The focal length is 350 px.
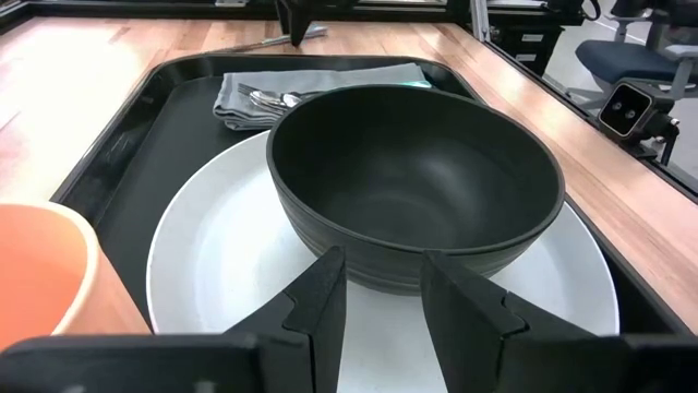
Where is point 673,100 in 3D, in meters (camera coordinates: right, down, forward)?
(0.300, -0.092, 0.327)

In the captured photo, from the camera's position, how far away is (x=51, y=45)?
0.492 m

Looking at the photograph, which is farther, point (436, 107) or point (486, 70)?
point (486, 70)

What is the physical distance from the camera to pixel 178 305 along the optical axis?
0.596 feet

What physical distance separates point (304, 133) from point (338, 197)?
0.168 ft

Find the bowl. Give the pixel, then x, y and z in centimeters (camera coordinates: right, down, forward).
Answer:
[413, 176], at (4.4, -1.7, 25.1)

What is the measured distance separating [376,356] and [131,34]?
604 mm

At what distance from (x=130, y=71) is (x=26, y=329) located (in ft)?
1.302

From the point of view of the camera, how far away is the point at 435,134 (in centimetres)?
24.3

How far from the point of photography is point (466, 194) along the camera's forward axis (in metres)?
0.234

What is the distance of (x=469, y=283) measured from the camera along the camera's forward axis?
0.258 ft

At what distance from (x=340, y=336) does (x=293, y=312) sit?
0.092 ft

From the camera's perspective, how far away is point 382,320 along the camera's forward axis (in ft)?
0.631

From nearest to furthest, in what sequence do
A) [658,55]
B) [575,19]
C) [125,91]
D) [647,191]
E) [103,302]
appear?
[103,302]
[647,191]
[125,91]
[575,19]
[658,55]

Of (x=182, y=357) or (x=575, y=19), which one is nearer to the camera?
(x=182, y=357)

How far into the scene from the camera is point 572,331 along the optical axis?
0.059 m

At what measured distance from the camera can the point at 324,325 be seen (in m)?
0.067

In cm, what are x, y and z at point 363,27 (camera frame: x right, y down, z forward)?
(2.1, -30.6, 62.7)
